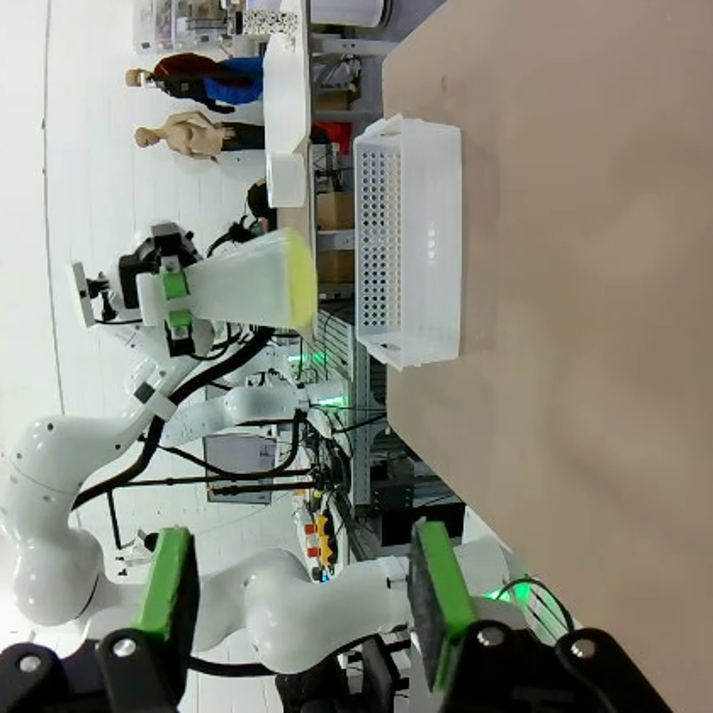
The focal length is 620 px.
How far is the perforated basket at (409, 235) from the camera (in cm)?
68.6
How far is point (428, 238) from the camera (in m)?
0.647
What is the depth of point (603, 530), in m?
0.423
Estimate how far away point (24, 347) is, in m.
4.121
